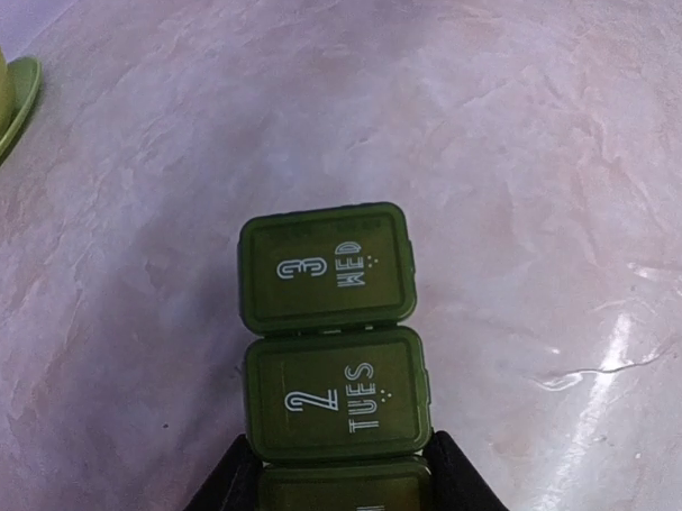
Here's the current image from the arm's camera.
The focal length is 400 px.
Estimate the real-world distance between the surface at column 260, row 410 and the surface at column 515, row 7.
26.4 centimetres
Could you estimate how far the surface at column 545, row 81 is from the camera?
17.5 centimetres
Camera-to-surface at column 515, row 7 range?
20.4 centimetres
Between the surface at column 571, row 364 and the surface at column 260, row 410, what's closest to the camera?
the surface at column 260, row 410
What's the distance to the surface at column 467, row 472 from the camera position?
7.1 centimetres
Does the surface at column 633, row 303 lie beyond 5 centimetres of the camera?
yes
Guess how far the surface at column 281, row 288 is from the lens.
8.9 centimetres
